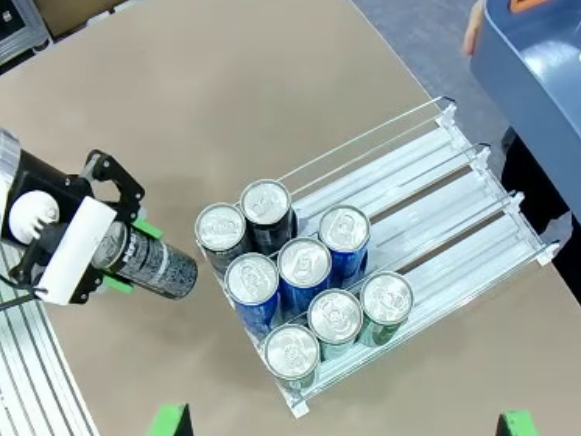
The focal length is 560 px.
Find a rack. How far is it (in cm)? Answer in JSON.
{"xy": [450, 229], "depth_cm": 69.4}
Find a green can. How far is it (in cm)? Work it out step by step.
Location: (385, 298)
Endpoints: (363, 309), (409, 310)
Size in the image = sqrt((409 - 363)^2 + (310 - 309)^2) = 46 px
Real size ≈ 4.4 cm
Distance from the camera = focal length * real size / size in the image = 560 * 4.4 / 46 = 53.6 cm
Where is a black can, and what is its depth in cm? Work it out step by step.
Location: (267, 206)
Endpoints: (247, 224), (292, 206)
Size in the image = sqrt((292 - 247)^2 + (224 - 206)^2) = 48 px
Real size ≈ 4.9 cm
Distance from the camera = focal length * real size / size in the image = 560 * 4.9 / 48 = 57.2 cm
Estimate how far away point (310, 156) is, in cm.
72.8
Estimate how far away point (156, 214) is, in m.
0.698
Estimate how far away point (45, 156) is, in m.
0.720
